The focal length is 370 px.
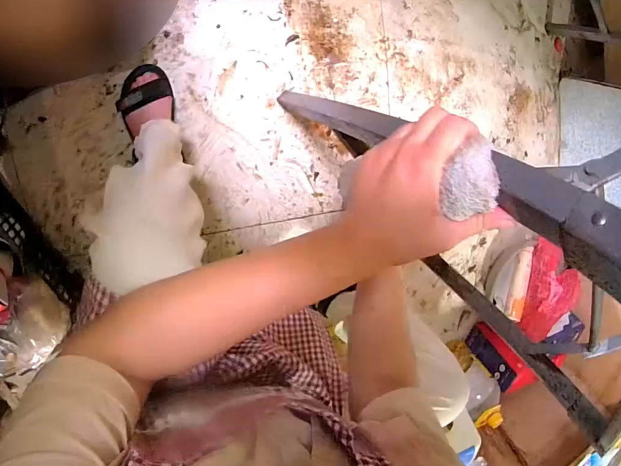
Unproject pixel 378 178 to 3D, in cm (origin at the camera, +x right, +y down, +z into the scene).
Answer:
(4.7, -3.6, 24.8)

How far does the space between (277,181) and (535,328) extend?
93.3 cm

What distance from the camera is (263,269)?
0.787 feet

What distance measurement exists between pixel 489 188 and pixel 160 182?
29.9 cm

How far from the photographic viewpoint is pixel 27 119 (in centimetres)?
51.2

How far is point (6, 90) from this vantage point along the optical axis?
1.544ft

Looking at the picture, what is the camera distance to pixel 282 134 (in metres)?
0.724

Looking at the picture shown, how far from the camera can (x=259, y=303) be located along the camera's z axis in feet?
0.784

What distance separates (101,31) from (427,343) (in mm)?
824

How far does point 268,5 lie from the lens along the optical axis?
60.2 cm

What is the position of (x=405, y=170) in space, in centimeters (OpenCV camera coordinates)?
(6.2, -3.9, 23.3)

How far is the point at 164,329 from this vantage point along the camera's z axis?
230 millimetres

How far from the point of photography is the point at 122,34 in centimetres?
53.1

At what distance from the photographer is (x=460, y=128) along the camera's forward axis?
0.226 m

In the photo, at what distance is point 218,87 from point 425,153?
52.5 cm

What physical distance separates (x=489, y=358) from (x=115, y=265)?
1260 mm

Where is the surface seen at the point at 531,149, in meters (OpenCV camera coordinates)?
(0.714, -0.243, 1.001)
